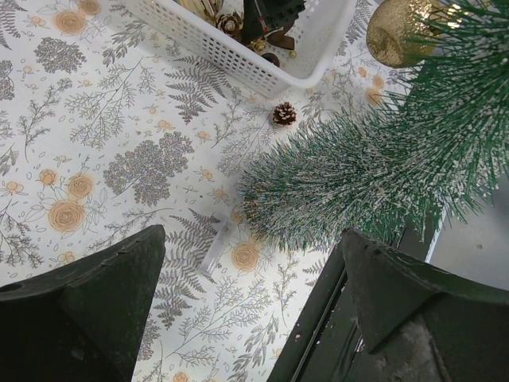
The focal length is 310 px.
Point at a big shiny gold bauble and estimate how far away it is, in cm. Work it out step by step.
Position in the image: (394, 23)
Endpoints: (367, 33), (431, 33)
Apparent size = 431 - 367 = 64 px
Actual size ≈ 3.1 cm
Distance from the camera = focal length × actual size / apparent size = 310 × 3.1 / 64 = 15.0 cm
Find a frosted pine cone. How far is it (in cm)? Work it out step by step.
Position in the image: (283, 115)
Endpoints: (275, 123), (292, 107)
Apparent size = √((292 - 275)² + (123 - 107)²) = 23 px
Actual size ≈ 3.7 cm
Distance from the camera = focal length × actual size / apparent size = 310 × 3.7 / 23 = 49.9 cm
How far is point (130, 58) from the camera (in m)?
0.467
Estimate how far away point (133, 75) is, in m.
0.461
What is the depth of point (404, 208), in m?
0.192
